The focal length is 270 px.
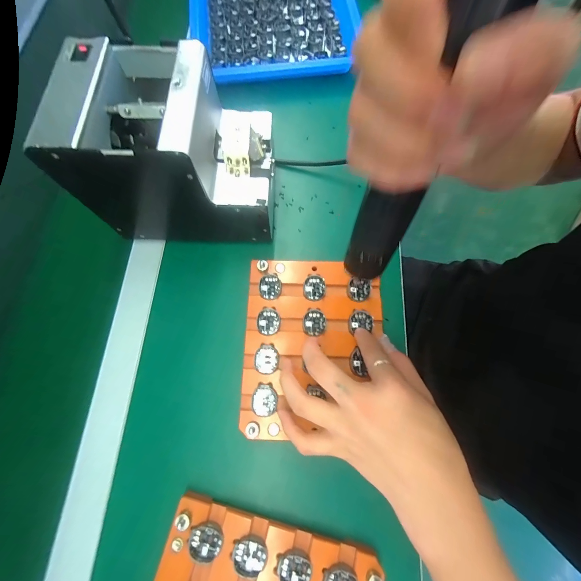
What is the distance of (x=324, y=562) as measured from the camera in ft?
0.758

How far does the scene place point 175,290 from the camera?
45.4 centimetres

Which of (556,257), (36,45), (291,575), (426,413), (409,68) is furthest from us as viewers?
(36,45)

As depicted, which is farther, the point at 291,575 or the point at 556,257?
the point at 556,257

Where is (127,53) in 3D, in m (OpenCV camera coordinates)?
(-0.148, -0.214, 0.241)

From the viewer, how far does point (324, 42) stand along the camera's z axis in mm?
431

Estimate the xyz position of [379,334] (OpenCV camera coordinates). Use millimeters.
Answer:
(97, 48, 291)

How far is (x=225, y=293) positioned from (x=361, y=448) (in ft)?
1.150

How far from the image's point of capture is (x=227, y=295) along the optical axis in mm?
486

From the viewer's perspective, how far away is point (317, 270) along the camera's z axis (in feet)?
1.022

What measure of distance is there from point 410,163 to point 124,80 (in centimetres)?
29.1

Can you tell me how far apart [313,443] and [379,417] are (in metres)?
0.059

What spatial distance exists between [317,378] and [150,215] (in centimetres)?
23.5

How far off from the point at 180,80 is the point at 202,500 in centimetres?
37.0

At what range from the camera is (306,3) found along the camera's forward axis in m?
0.454

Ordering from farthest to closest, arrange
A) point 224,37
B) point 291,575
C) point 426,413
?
point 224,37, point 291,575, point 426,413

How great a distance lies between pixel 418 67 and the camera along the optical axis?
0.326ft

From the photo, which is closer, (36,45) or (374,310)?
(374,310)

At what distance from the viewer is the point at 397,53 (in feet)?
0.331

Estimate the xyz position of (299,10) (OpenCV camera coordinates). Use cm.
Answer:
(1.5, -47.5, 45.3)

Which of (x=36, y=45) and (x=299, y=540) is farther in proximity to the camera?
(x=36, y=45)

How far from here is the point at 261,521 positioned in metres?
0.240

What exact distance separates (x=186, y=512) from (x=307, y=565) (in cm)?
11.4
